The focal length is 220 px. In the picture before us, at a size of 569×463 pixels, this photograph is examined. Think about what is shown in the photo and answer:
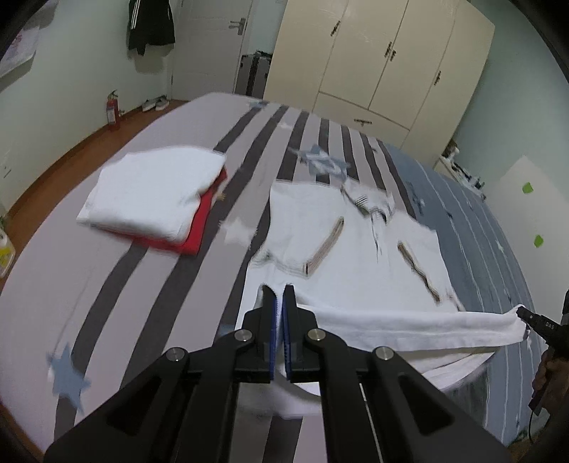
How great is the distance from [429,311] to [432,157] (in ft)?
5.536

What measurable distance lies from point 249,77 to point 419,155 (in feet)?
5.006

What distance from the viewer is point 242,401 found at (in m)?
0.209

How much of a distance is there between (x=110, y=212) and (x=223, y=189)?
0.799 feet

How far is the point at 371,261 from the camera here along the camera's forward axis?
416 mm

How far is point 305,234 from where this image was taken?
419 mm

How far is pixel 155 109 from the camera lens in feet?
5.645

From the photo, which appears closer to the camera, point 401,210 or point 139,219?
point 139,219

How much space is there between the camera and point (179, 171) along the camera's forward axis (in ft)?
1.216

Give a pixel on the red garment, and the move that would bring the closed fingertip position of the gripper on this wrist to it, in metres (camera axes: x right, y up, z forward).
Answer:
(197, 228), offset (-0.139, 0.043, 0.216)

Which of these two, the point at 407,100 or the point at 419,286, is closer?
the point at 419,286

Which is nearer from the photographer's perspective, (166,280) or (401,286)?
(166,280)

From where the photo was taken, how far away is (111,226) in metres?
0.298

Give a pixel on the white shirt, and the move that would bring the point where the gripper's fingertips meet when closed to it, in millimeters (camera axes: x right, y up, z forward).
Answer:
(359, 246), offset (164, 7, 306)

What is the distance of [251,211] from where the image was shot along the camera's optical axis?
43.2 centimetres

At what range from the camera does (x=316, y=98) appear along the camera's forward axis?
4.495 feet

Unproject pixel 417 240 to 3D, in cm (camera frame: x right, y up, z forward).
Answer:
(36.7, -2.0, 50.6)

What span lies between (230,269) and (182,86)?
7.901 feet

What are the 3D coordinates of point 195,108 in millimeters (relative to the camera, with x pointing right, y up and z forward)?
(-351, 509, 737)
